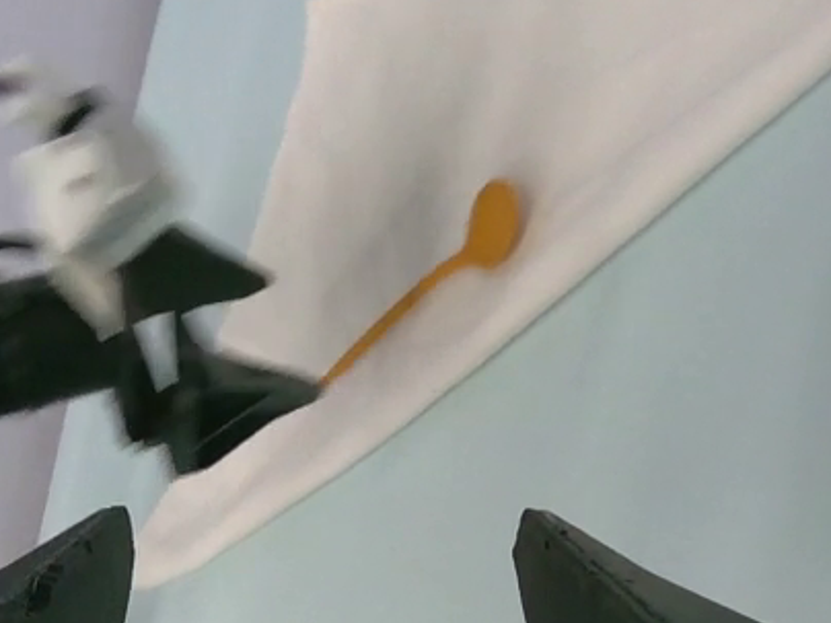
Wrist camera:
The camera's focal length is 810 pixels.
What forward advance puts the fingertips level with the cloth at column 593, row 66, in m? 0.272 meters
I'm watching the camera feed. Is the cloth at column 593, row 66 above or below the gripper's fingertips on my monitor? Above
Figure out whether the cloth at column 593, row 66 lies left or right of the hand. Right
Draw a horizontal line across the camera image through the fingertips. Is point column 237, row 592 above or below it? Below
